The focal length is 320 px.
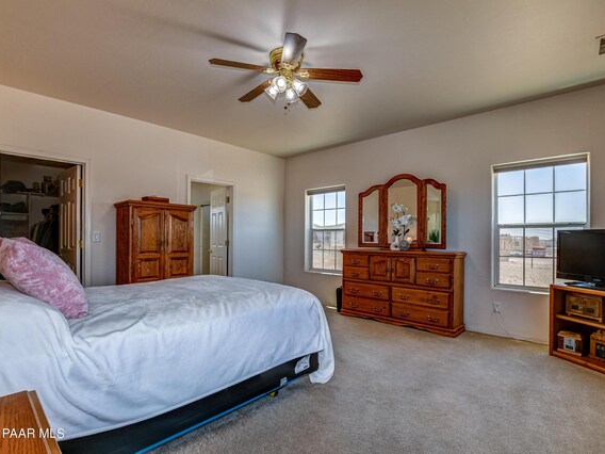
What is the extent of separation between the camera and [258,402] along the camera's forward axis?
218 centimetres

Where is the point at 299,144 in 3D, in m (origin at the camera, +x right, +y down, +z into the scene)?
(-0.04, -1.31, 5.12)

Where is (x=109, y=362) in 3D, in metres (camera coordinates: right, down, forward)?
(-0.86, 0.60, 1.42)

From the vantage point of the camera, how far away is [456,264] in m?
3.73

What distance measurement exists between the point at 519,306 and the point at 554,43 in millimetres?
2580

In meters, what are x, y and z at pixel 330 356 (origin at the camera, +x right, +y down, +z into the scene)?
(0.21, 0.97, 2.43)

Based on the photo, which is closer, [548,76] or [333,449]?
[333,449]

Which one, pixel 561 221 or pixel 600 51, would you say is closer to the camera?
pixel 600 51

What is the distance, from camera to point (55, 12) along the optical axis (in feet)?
6.98

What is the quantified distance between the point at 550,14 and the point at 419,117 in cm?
188

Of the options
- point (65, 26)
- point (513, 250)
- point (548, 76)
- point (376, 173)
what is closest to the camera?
point (65, 26)

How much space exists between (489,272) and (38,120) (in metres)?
5.23

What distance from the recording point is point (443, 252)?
13.1 ft

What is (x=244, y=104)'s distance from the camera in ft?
11.7

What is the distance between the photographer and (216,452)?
1668 millimetres

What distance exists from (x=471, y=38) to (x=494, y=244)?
2360mm

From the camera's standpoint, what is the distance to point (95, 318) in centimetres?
159

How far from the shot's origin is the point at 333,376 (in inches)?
102

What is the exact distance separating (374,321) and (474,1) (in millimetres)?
3488

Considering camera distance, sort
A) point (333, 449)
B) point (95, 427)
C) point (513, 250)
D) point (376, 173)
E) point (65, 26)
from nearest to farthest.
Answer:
point (95, 427)
point (333, 449)
point (65, 26)
point (513, 250)
point (376, 173)

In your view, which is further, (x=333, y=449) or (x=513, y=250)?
(x=513, y=250)

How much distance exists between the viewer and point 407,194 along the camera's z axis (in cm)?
441

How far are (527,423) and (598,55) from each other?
9.35 feet
